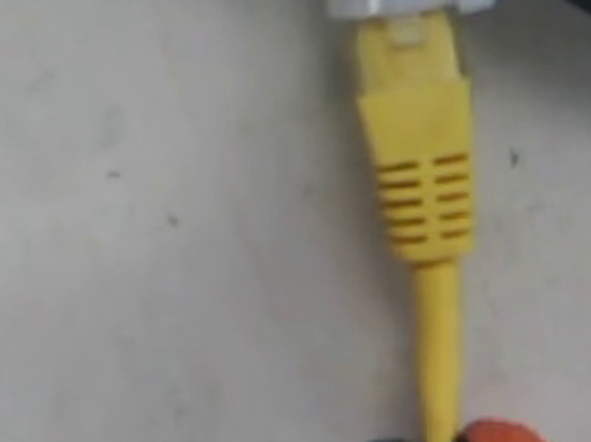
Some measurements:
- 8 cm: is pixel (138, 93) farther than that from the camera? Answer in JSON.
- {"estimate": true}
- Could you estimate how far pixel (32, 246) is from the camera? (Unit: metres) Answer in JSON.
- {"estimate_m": 0.130}
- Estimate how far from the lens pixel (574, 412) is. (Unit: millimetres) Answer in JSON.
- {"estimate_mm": 138}
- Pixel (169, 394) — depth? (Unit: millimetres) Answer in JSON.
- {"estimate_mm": 134}
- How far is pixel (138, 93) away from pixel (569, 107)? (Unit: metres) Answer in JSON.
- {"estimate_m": 0.052}
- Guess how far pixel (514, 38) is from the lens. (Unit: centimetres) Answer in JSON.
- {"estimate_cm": 13.2}
